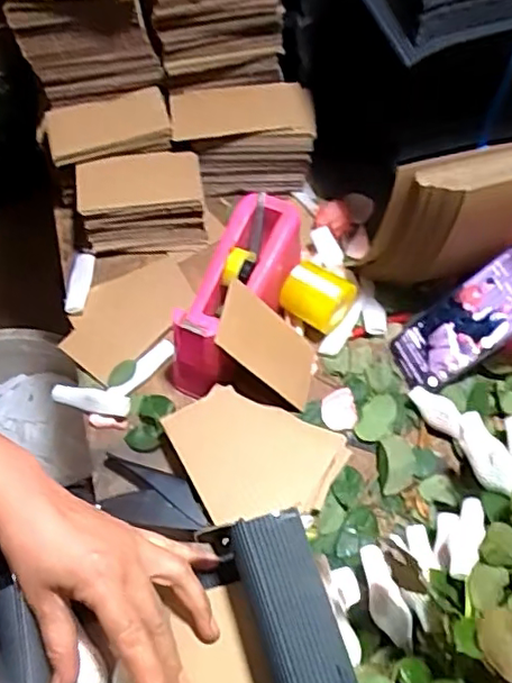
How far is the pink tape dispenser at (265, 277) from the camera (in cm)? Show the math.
Edge pixels: (287, 200), (185, 394)
Real span ≈ 23.0 cm
Span in pixels = sqrt((287 - 185)^2 + (394 - 200)^2) = 219 px
Focal length ≈ 640 px
Distance = focal length * real span / span in pixels = 640 * 23.0 / 219 = 67.2 cm
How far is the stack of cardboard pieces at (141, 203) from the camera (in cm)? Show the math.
Edge pixels: (76, 203), (205, 203)
Real span ≈ 15.4 cm
Span in pixels = 205 - 76 = 129 px
Distance = focal length * real span / span in pixels = 640 * 15.4 / 129 = 76.4 cm
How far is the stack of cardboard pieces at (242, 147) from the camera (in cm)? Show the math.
Edge pixels: (172, 137), (316, 137)
Real span ≈ 17.9 cm
Span in pixels = 316 - 172 = 144 px
Distance = focal length * real span / span in pixels = 640 * 17.9 / 144 = 79.6 cm
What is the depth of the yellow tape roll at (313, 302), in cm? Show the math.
Edge pixels: (286, 278), (346, 313)
Real span ≈ 7.6 cm
Span in pixels = sqrt((346 - 286)^2 + (313 - 278)^2) = 69 px
Distance = focal length * real span / span in pixels = 640 * 7.6 / 69 = 70.5 cm
